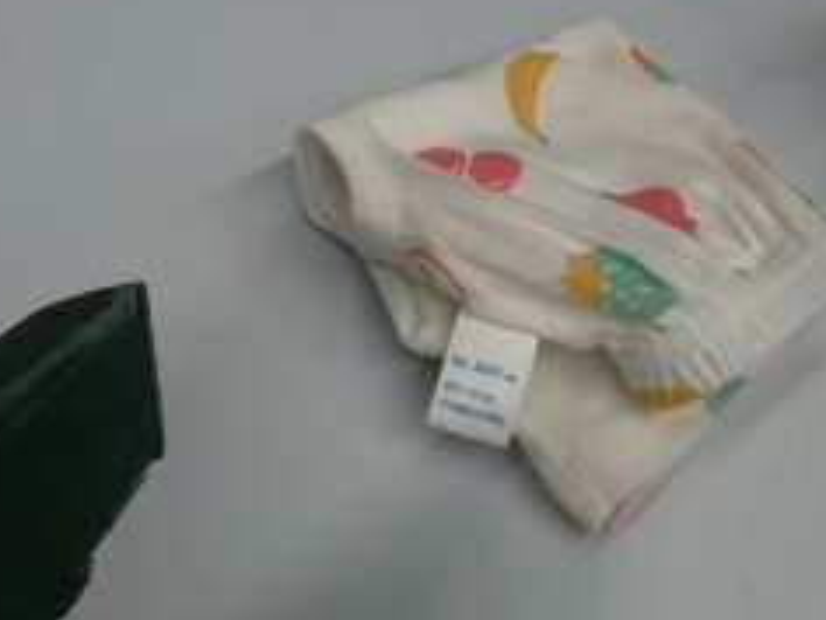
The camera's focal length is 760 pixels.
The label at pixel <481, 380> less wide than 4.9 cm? yes
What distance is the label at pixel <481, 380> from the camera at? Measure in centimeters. 18.1 cm
